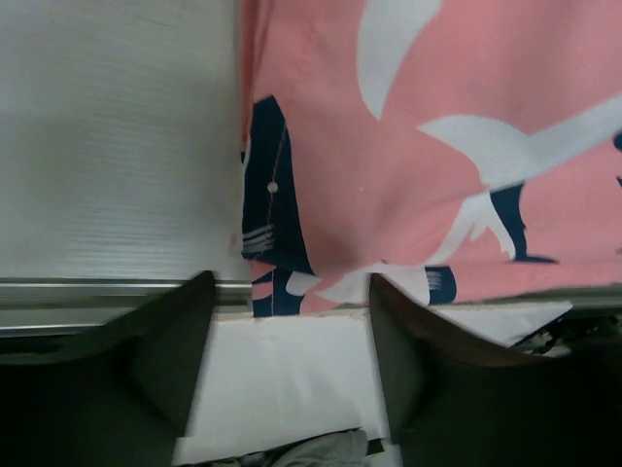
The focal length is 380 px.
The depth of pixel 121,25 is 9.9 cm.
Measured from the camera, pixel 184,105 is 12.1 cm away.
Measured from the camera, pixel 479,144 is 13.8 cm away.
From where the picture was taken, pixel 542,440 is about 4.6 cm away.
Out of pixel 547,417 and pixel 289,192, the one further from the camera is pixel 289,192.
Looking through the camera, pixel 284,132 is about 12.5 cm away.
Measured point to point, pixel 547,417 and pixel 284,132 are 10.4 cm apart.
